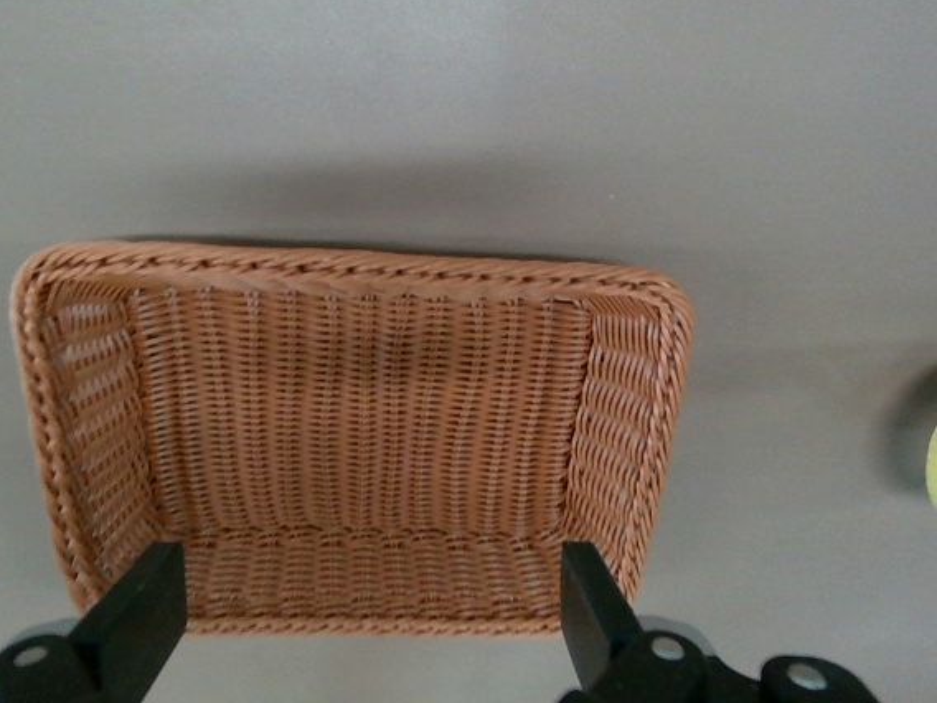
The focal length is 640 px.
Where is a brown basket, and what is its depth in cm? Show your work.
Position in the image: (632, 406)
Edge pixels: (31, 431), (667, 457)
Size in pixels = sqrt((667 - 31)^2 + (457 - 431)^2) = 637 px
Real size: about 34.1 cm
Distance = focal length * real size / size in pixels = 640 * 34.1 / 637 = 34.3 cm
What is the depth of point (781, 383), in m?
0.414
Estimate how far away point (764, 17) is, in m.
0.336
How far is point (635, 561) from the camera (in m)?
0.383
